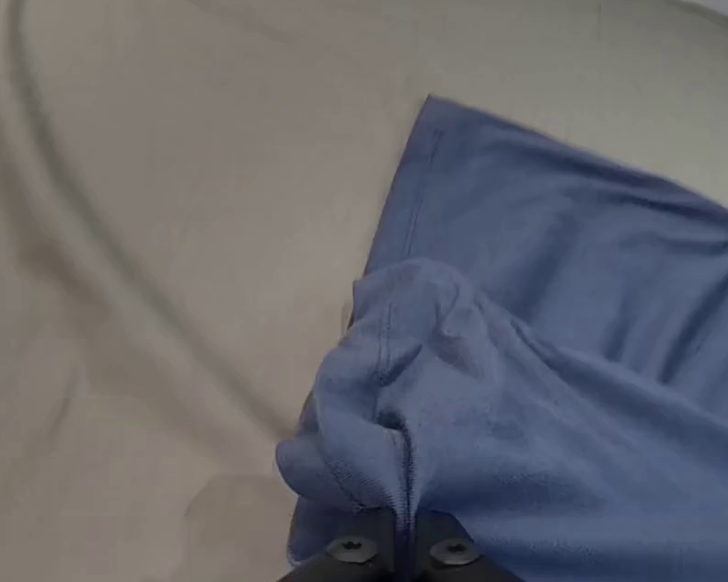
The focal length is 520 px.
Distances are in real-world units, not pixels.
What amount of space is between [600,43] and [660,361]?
50.1cm

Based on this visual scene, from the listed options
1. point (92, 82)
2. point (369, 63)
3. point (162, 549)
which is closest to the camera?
point (162, 549)

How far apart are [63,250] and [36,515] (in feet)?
0.433

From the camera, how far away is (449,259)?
10.55 inches

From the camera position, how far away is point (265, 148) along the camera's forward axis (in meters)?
0.314

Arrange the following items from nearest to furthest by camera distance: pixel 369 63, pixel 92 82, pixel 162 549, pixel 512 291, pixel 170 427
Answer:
pixel 162 549 < pixel 170 427 < pixel 512 291 < pixel 92 82 < pixel 369 63

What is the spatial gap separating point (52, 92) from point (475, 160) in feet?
1.007

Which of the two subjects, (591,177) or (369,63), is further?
(369,63)

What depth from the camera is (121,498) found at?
0.569ft

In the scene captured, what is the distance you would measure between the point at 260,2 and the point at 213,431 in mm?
435

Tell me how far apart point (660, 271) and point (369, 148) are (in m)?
0.202

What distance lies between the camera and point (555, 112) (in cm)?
41.5

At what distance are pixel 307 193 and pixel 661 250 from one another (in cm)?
22.9

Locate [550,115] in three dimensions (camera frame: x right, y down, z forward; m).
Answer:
(0.156, -0.150, 0.408)

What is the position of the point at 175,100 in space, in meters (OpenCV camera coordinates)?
(-0.132, -0.130, 0.334)

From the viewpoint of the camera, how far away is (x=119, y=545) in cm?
16.2

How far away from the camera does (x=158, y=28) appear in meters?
0.403

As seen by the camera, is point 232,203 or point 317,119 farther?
point 317,119

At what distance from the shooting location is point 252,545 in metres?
0.171

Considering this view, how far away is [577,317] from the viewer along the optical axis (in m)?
0.257

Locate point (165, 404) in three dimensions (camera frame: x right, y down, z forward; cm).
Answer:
(-8.1, 4.6, 20.0)

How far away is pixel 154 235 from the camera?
256mm
